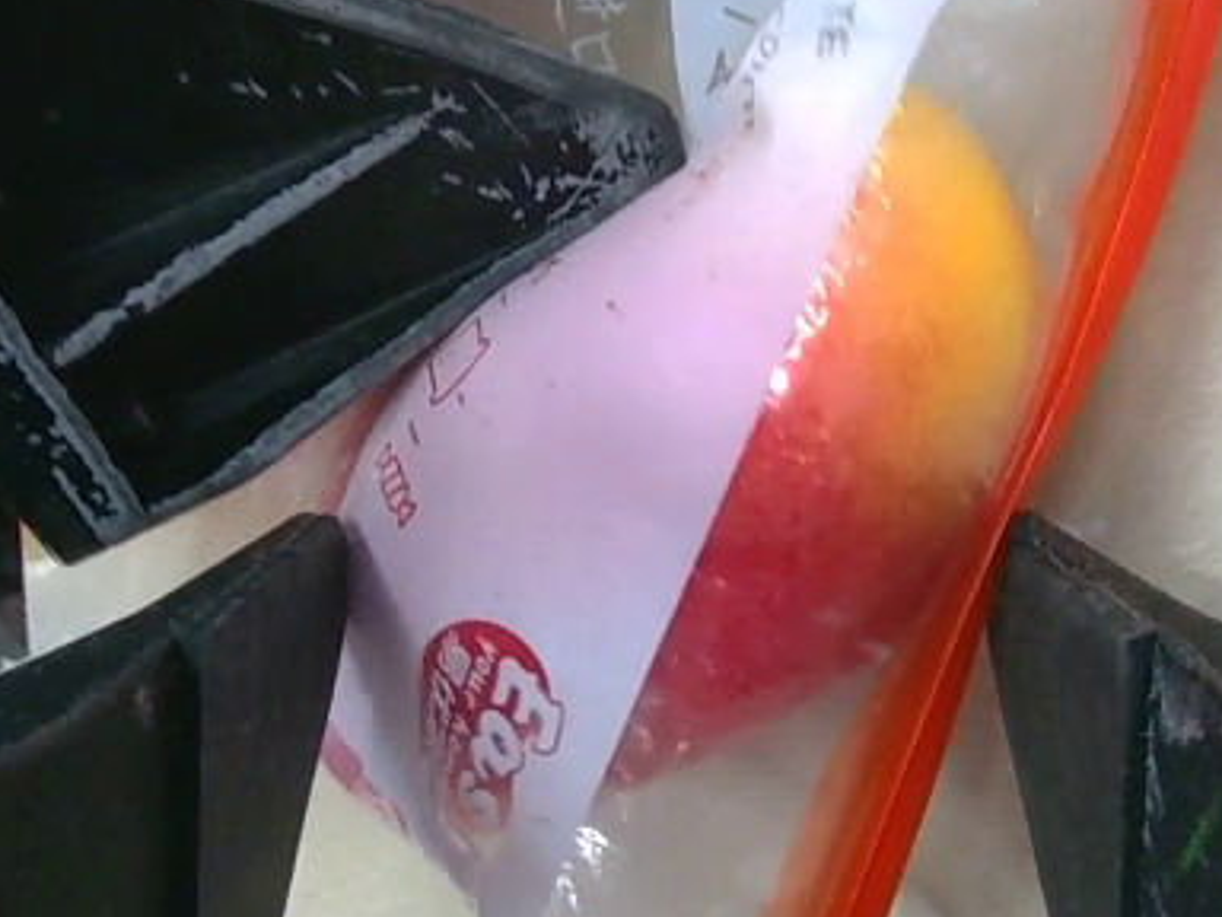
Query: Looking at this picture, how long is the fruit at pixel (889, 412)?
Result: Probably 6.1 cm.
